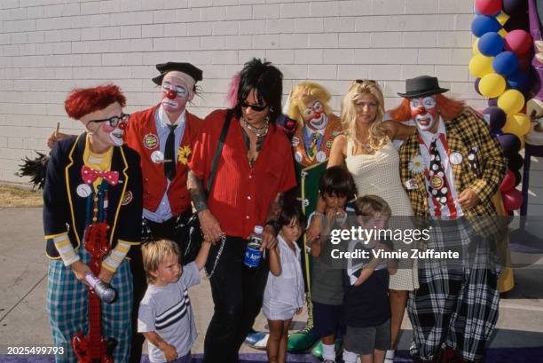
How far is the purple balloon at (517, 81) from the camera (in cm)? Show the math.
Endpoints: (506, 80), (528, 80)
True span ~ 20.3 cm
Span in the image = 528 - 506 = 22 px
Focal length ~ 530 px
Depth = focal length * true span / span in the image = 530 * 20.3 / 22 = 489.0 cm
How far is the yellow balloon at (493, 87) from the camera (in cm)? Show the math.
Endpoints: (478, 85), (506, 85)
True span ~ 26.3 cm
Span in the image = 506 - 478 = 28 px
Depth = focal length * true span / span in the image = 530 * 26.3 / 28 = 497.8 cm
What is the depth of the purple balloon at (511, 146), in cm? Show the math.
Endpoints: (505, 133), (513, 154)
True span ~ 20.7 cm
Span in the image = sqrt((513 - 505)**2 + (154 - 133)**2) = 22 px
Depth = focal length * true span / span in the image = 530 * 20.7 / 22 = 498.7 cm
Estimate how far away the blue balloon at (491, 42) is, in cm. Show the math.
Endpoints: (477, 43), (504, 43)
True span ~ 25.0 cm
Span in the image = 504 - 477 = 27 px
Depth = focal length * true span / span in the image = 530 * 25.0 / 27 = 490.7 cm
